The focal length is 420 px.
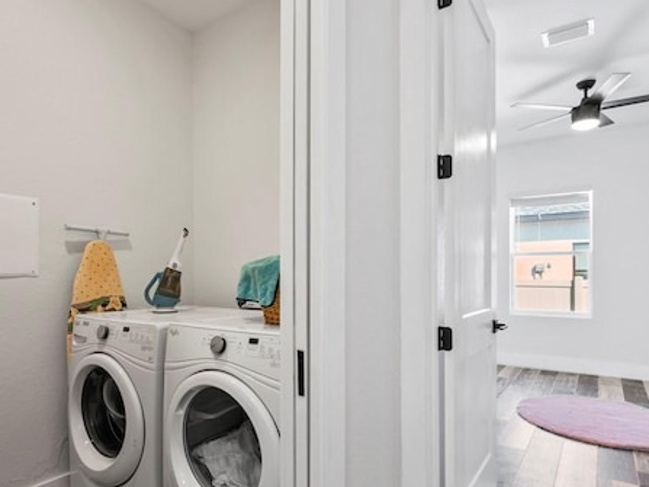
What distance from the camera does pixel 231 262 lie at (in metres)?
2.56

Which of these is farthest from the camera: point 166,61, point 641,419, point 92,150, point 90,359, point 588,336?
point 588,336

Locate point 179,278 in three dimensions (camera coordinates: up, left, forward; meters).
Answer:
(-0.18, 0.75, 2.13)

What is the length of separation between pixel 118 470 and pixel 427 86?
6.06 feet

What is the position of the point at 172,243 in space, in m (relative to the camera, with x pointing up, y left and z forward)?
(0.00, 0.96, 2.61)

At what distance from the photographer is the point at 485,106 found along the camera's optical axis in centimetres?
190

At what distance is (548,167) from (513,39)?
7.86 ft

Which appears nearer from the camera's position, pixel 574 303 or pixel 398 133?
pixel 398 133

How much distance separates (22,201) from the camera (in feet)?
6.28

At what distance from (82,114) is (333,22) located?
1716 millimetres

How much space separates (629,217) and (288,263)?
15.5 feet

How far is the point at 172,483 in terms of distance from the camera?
1464mm

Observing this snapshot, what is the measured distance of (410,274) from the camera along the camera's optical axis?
137 cm

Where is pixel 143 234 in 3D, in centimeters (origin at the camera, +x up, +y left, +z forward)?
(5, 107, 245)

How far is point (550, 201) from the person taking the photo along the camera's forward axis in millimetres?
4940

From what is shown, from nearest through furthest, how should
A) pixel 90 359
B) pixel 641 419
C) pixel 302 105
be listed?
1. pixel 302 105
2. pixel 90 359
3. pixel 641 419

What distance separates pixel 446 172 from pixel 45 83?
6.40ft

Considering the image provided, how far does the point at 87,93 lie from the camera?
2221mm

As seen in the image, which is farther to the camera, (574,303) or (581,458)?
(574,303)

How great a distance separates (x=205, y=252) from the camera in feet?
8.85

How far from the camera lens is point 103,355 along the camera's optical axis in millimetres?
1727

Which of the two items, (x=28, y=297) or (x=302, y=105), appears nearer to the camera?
(x=302, y=105)

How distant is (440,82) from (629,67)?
8.92ft
